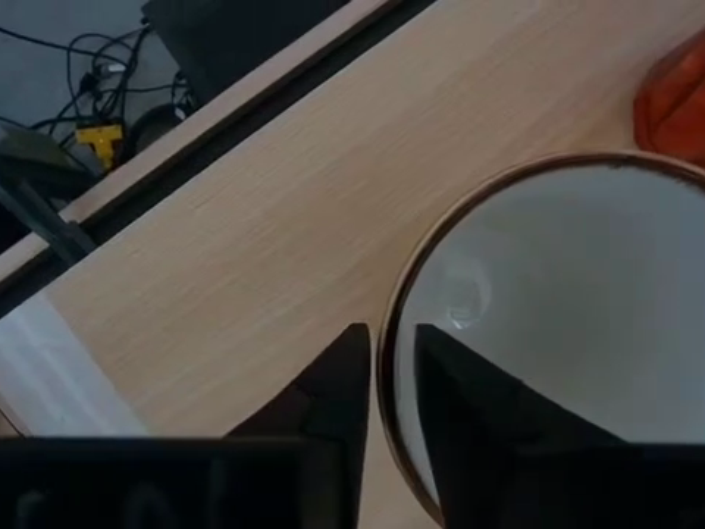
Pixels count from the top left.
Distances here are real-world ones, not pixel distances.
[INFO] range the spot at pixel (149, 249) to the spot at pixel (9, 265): 22.6 centimeters.
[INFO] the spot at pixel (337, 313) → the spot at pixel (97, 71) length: 132.0 centimeters.
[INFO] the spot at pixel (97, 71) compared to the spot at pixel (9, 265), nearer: The spot at pixel (9, 265).
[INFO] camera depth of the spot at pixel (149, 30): 123.3 centimeters.
